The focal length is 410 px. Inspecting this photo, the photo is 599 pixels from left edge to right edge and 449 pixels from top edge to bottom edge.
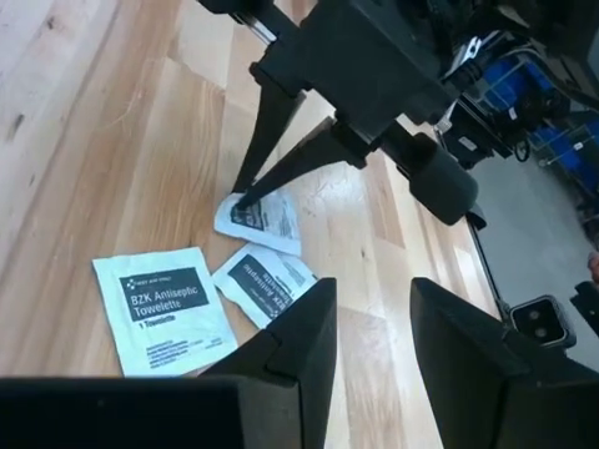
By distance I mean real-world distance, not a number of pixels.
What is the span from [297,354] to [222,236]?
0.167m

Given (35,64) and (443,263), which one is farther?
(443,263)

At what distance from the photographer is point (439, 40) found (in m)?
0.179

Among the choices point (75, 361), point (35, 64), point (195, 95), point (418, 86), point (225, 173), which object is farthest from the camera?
point (195, 95)

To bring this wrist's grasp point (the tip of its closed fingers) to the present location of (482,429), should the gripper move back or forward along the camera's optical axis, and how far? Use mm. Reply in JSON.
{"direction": "back", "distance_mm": 45}

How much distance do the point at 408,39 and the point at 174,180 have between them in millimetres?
139

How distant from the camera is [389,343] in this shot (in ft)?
0.875

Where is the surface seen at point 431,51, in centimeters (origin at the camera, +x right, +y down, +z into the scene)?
(6.0, -7.8, 17.8)

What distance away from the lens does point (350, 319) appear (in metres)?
0.255

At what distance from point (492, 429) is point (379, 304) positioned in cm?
22.5

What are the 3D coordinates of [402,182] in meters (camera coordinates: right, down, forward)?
(0.106, -0.043, 0.408)

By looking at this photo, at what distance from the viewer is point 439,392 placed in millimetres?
81

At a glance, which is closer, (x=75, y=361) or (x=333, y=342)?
(x=333, y=342)

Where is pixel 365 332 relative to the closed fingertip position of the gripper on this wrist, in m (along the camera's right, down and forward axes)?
(0.022, 0.050, 0.150)

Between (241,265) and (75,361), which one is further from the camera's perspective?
(241,265)

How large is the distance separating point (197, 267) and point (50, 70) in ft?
0.402

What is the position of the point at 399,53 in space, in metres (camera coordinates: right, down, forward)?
(0.044, -0.075, 0.174)

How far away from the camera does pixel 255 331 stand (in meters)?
0.207

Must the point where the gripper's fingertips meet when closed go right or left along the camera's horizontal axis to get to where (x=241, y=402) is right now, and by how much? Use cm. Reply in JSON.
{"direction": "left", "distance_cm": 2.6}

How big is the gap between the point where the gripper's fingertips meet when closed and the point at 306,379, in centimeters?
5.0

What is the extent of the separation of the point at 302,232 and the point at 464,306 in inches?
7.46

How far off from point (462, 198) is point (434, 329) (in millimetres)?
154

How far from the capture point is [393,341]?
0.889 ft

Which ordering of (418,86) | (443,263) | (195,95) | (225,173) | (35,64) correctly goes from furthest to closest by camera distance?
(443,263), (195,95), (225,173), (35,64), (418,86)

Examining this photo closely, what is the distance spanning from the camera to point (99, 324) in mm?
165

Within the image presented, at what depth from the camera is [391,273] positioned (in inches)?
12.21

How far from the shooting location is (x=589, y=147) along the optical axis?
14.250ft
